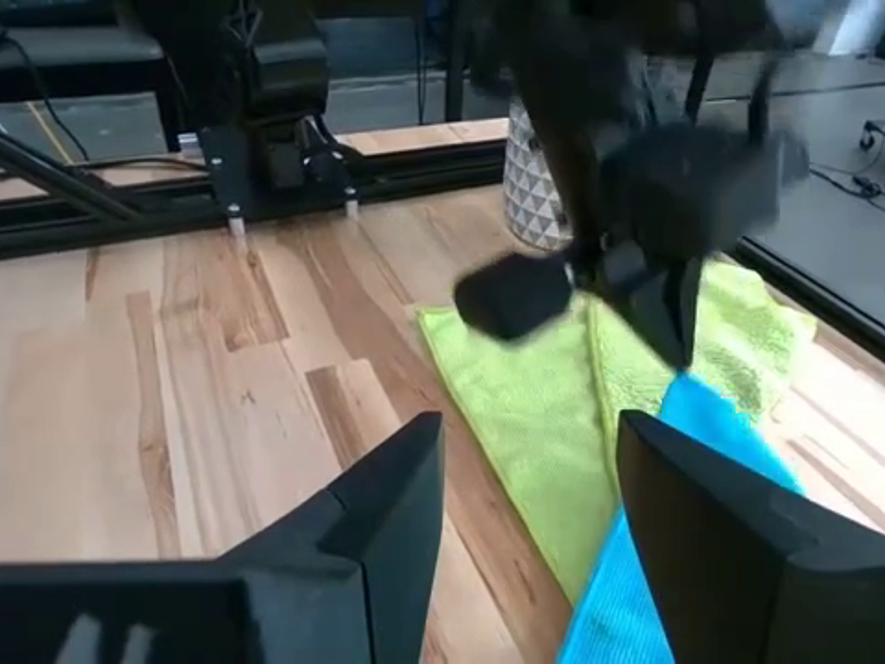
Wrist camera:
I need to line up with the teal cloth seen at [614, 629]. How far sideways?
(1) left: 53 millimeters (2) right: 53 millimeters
2

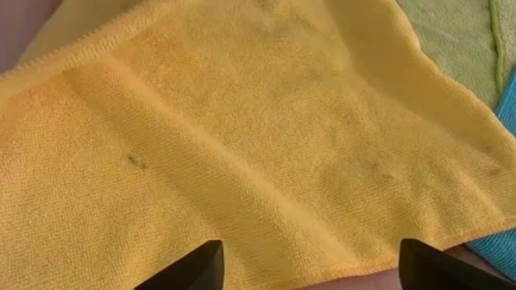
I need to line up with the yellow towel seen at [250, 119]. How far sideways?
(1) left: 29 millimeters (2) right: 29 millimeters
1

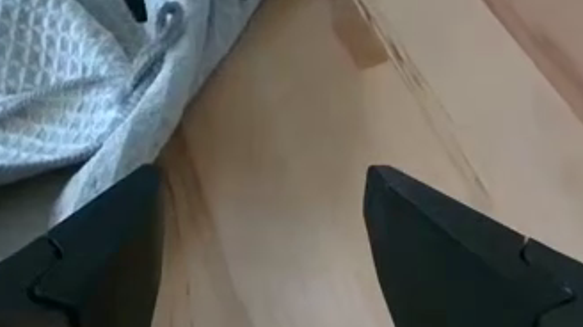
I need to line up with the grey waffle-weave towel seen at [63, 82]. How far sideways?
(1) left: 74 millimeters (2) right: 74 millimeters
1

